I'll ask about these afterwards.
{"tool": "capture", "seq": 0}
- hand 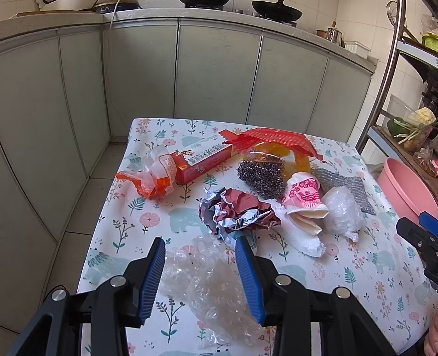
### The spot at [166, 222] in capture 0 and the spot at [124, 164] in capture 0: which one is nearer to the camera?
The spot at [166, 222] in capture 0.

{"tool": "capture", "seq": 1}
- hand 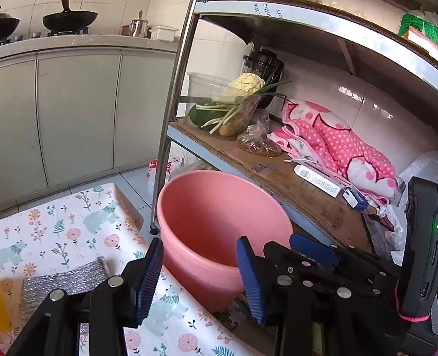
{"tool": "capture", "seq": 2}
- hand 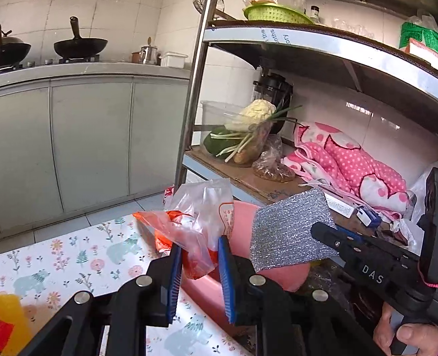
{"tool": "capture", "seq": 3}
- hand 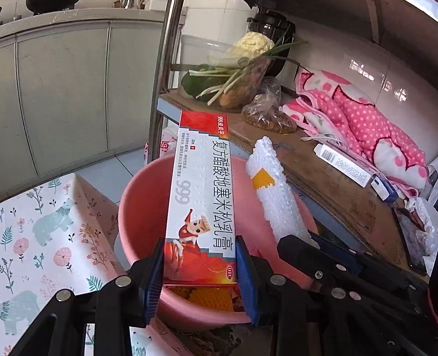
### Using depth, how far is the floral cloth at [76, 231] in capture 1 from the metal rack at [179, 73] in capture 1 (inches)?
About 19.3 in.

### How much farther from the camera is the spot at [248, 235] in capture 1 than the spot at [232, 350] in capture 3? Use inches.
6.3 in.

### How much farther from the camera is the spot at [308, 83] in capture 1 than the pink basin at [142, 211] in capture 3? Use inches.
17.0 in.

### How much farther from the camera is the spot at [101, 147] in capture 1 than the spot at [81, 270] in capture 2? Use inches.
27.6 in.

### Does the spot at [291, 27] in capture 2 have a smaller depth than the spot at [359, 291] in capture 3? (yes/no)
No.

